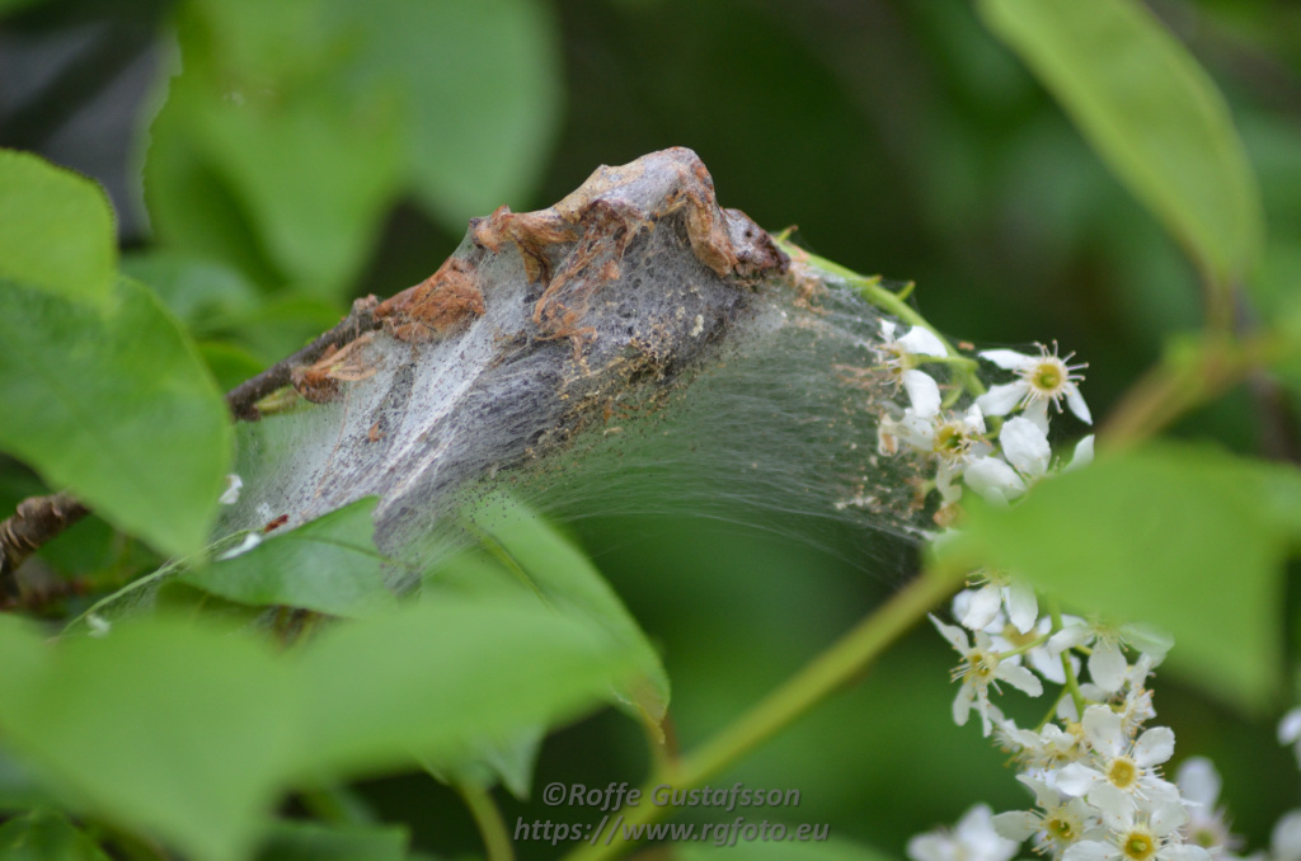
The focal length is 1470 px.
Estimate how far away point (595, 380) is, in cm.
19.3
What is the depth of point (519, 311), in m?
0.193
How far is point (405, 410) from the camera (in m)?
0.203
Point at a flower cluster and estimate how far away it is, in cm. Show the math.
Pixel: (967, 424)
Opposite edges: (881, 367), (1092, 445)
Apparent span = √((1092 − 881)² + (445 − 367)²) = 225 px
Actual span ≈ 2.9 cm
Distance = focal length × actual span / apparent span = 1470 × 2.9 / 225 = 18.9 cm
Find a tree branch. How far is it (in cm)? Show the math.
Pixel: (301, 358)
Opposite edges: (230, 410), (377, 304)
Apparent span = √((377 − 230)² + (410 − 304)²) = 181 px
Actual span ≈ 2.4 cm
Distance = focal length × actual span / apparent span = 1470 × 2.4 / 181 = 19.5 cm
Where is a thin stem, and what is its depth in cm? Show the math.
Pixel: (887, 306)
Opposite edges: (778, 235), (984, 386)
Apparent span = √((984 − 778)² + (386 − 235)²) = 255 px
Actual span ≈ 3.4 cm
Distance = focal length × actual span / apparent span = 1470 × 3.4 / 255 = 19.6 cm
